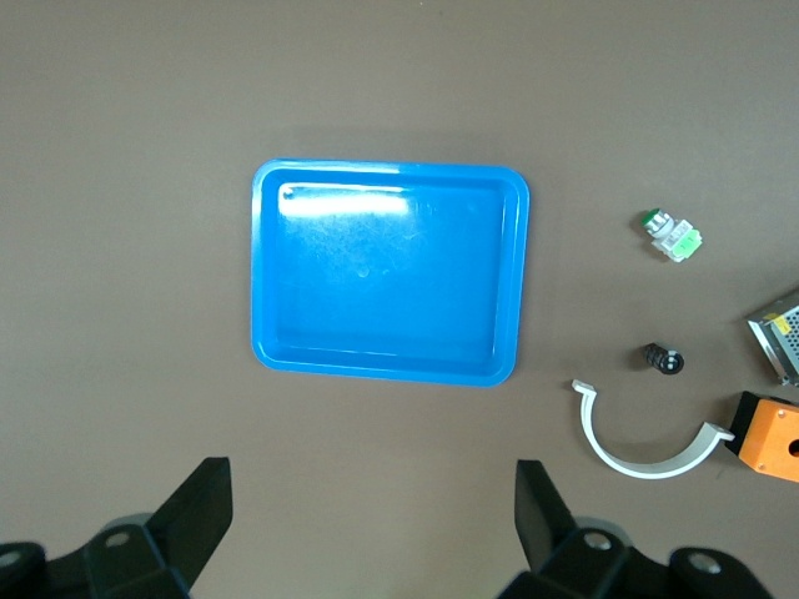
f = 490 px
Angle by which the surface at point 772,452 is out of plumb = 87 degrees
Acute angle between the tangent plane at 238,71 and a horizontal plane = 0 degrees
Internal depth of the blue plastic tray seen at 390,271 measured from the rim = 2.8 cm
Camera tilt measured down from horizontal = 80 degrees
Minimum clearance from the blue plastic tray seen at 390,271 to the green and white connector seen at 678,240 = 13.5 cm
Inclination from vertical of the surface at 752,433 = 9 degrees
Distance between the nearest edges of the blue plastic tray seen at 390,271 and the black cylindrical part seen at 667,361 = 15.5 cm
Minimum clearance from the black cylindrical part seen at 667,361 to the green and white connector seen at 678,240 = 10.1 cm
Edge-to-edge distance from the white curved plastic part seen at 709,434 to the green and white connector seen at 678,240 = 17.3 cm
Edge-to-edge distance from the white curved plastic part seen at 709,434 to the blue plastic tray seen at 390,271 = 7.4 cm
